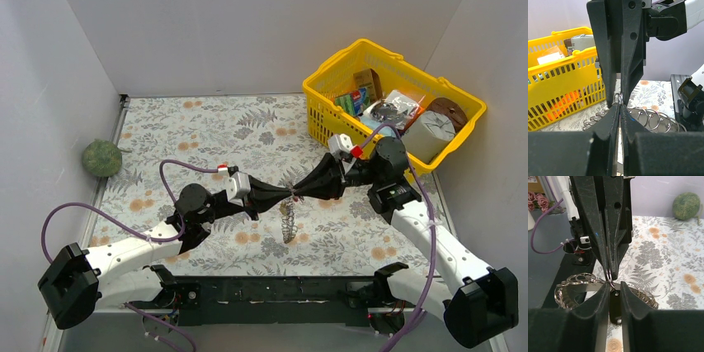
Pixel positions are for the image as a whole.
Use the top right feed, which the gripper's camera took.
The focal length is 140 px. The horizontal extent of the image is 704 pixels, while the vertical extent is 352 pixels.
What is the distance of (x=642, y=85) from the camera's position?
67.0 centimetres

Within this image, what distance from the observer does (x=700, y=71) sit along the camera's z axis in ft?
1.259

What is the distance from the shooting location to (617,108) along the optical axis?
133 mm

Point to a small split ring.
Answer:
(618, 98)

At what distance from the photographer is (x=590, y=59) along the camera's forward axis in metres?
0.459

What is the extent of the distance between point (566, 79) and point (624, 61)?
0.338 metres

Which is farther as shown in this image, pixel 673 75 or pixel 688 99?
pixel 673 75

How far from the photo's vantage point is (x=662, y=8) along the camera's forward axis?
0.231 metres

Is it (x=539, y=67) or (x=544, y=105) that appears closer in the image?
(x=539, y=67)

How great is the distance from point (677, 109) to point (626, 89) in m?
0.436

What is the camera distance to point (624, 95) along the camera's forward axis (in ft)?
0.500

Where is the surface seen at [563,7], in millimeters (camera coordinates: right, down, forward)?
(-234, -358, 645)

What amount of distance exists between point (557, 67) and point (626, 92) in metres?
0.321

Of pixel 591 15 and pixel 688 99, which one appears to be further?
pixel 688 99

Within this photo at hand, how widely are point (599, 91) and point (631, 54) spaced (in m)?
0.409

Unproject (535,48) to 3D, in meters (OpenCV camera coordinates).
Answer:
(-0.344, -0.170, 0.624)

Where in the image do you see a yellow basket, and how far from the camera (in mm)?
(543, 91), 436 mm

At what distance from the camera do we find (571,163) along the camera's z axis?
32mm

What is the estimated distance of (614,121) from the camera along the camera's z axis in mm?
98
